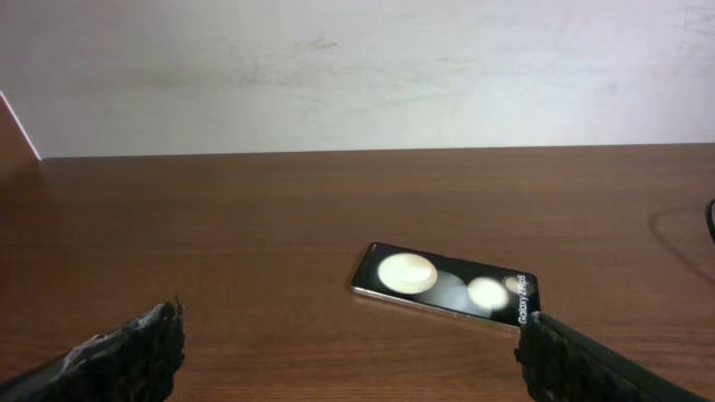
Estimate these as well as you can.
more distant: point column 594, row 260 or point column 483, row 317:
point column 594, row 260
more distant: point column 295, row 347 or point column 601, row 65:
point column 601, row 65
more distant: point column 361, row 341 or point column 616, row 199:
point column 616, row 199
distance point column 295, row 347 to point column 361, row 341:
0.053 m
point column 655, row 25 depth (from camera):
0.522 m
